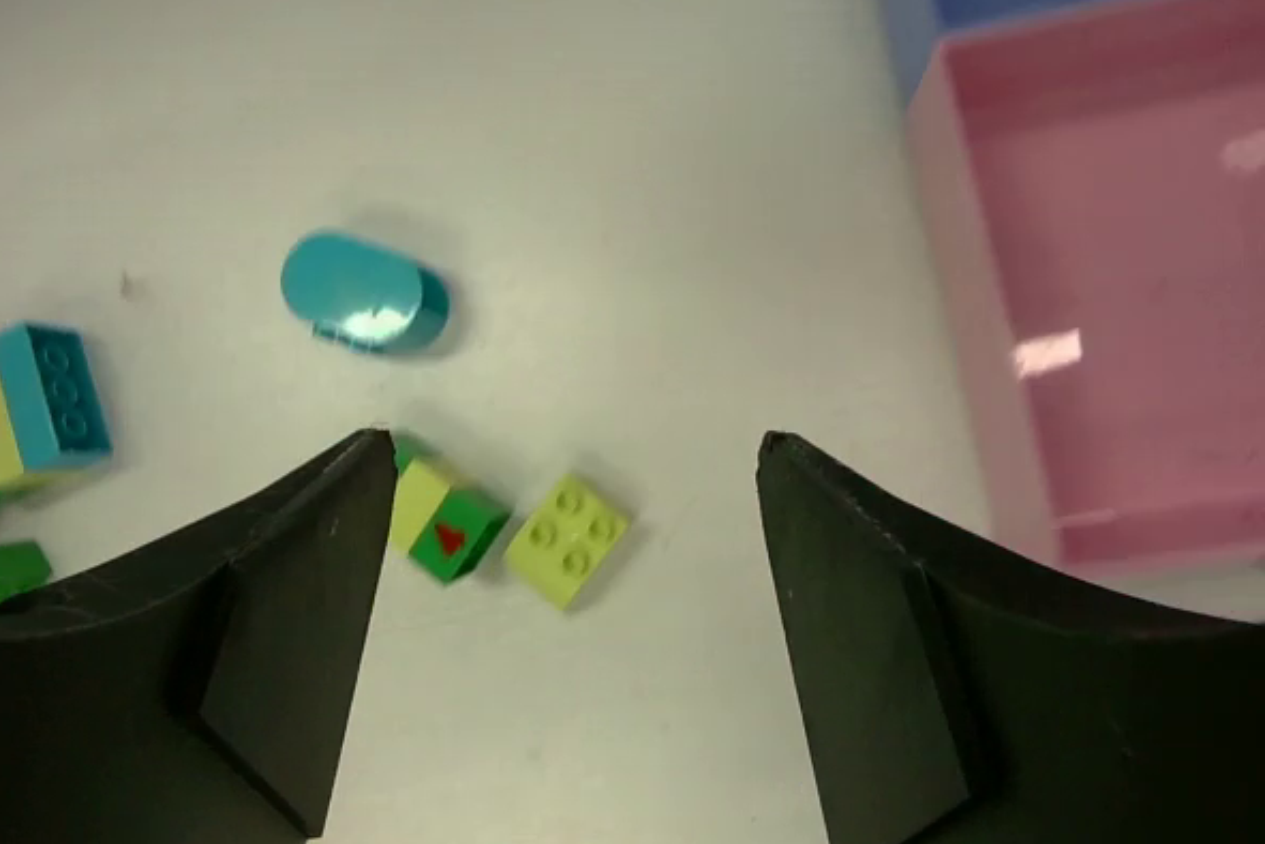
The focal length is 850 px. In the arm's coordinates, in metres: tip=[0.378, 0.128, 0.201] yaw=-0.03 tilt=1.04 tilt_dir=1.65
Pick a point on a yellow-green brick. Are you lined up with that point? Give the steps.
Yellow-green brick: at (568, 538)
Spot straight below the gripper: (671, 468)
Offset right in the image: about -0.038 m
Offset up in the image: about -0.026 m
Image right, in the arm's axes = (cos(yaw), sin(yaw)) = (cos(-0.03), sin(-0.03)) = (1.000, -0.030)
Image up, in the arm's axes = (-sin(yaw), cos(yaw)) = (0.030, 1.000)
Move = offset right * image right + offset up * image up = -0.038 * (1.000, -0.030) + (-0.026) * (0.030, 1.000) = (-0.039, -0.025) m
Goal = tip + move = (0.378, 0.128) + (-0.039, -0.025) = (0.339, 0.103) m
Distance to move = sqrt((-0.039)^2 + (-0.025)^2) = 0.046 m
Lined up (within 0.02 m)? 0.046 >= 0.02, so no
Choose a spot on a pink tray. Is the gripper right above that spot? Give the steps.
Pink tray: at (1126, 251)
Spot straight below the gripper: (671, 468)
Offset right in the image: about 0.168 m
Offset up in the image: about 0.076 m
Image right, in the arm's axes = (cos(yaw), sin(yaw)) = (cos(-0.03), sin(-0.03)) = (1.000, -0.030)
Image up, in the arm's axes = (-sin(yaw), cos(yaw)) = (0.030, 1.000)
Move = offset right * image right + offset up * image up = 0.168 * (1.000, -0.030) + 0.076 * (0.030, 1.000) = (0.170, 0.071) m
Goal = tip + move = (0.378, 0.128) + (0.170, 0.071) = (0.548, 0.199) m
Distance to move = sqrt(0.170^2 + 0.071^2) = 0.184 m
Lined up (within 0.02 m)? 0.184 >= 0.02, so no
